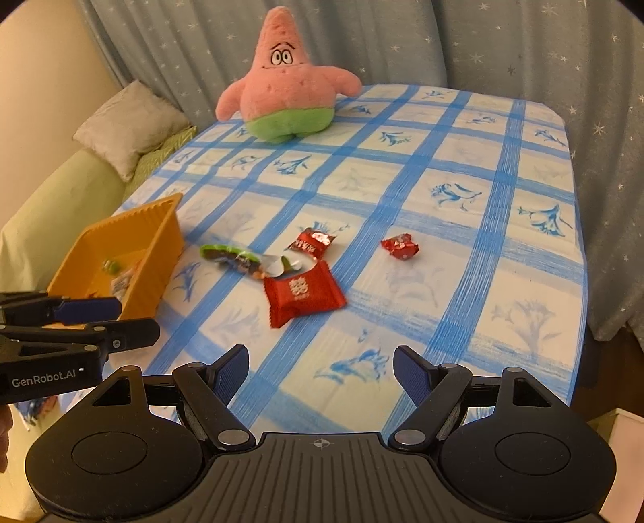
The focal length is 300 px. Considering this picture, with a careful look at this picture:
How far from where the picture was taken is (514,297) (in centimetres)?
22.0

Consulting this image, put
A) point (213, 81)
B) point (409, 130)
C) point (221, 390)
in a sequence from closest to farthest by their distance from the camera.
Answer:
point (221, 390) → point (409, 130) → point (213, 81)

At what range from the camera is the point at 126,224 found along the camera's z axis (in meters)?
0.395

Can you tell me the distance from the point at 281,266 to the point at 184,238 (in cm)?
21.2

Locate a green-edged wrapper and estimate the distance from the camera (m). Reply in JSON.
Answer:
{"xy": [234, 258], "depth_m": 0.309}

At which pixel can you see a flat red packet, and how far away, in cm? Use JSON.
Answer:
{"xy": [303, 297], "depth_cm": 25.6}

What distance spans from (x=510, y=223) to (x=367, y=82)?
671 millimetres

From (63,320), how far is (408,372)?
22.4 cm

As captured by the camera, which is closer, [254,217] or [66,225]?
[254,217]

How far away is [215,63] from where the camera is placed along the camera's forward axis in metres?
0.816

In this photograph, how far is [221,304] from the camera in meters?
0.309

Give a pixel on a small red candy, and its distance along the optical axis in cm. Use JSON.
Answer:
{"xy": [399, 246], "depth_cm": 26.7}

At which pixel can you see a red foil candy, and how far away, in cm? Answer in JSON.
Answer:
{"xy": [313, 241], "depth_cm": 30.7}

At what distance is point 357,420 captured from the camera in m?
0.201

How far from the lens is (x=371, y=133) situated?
1.464ft

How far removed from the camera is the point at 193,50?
30.96 inches

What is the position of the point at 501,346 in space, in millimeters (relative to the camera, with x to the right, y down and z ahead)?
(140, 52, 201)

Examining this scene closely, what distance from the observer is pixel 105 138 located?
37.63 inches

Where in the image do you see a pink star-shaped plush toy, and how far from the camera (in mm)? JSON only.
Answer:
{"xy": [286, 93], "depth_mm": 403}

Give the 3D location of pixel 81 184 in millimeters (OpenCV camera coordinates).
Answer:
(-1094, -431, 1001)

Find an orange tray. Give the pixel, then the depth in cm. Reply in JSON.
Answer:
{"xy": [157, 241], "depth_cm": 30.7}

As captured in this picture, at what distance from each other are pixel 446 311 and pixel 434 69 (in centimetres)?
56.9

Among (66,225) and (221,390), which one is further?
(66,225)
